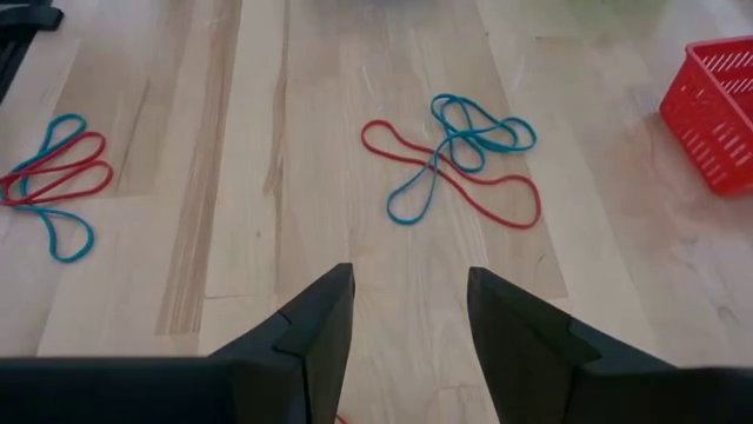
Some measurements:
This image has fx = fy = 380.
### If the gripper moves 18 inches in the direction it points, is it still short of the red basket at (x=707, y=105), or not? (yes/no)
No

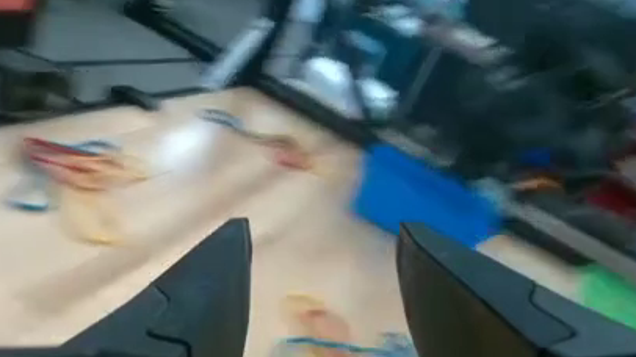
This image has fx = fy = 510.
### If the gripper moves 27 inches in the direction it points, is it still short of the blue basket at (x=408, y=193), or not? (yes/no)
No

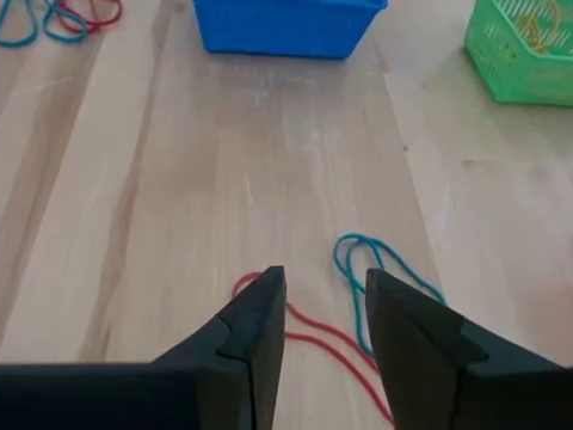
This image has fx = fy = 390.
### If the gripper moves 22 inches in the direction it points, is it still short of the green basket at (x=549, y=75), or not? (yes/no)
No

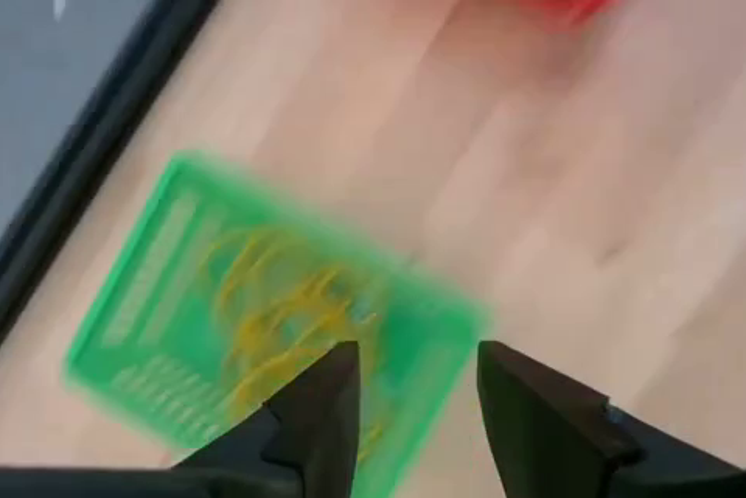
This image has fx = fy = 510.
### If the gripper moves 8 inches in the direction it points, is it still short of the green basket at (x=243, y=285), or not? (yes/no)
No

